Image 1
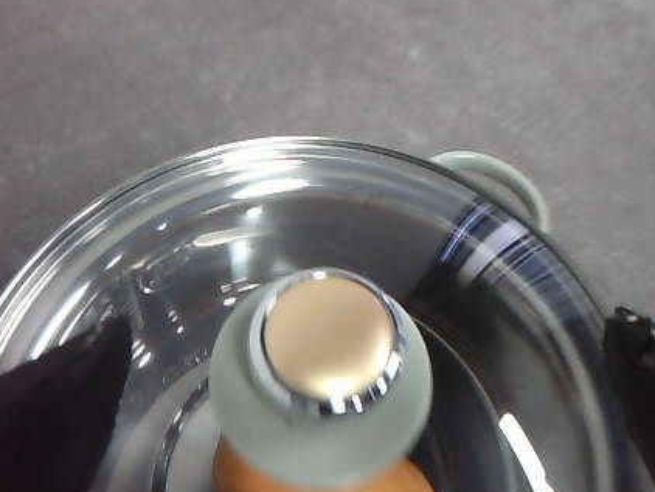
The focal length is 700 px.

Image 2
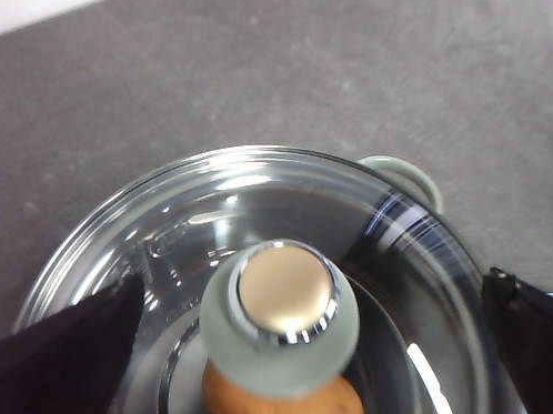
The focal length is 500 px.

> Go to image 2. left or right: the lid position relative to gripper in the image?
right
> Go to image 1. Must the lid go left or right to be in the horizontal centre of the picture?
left
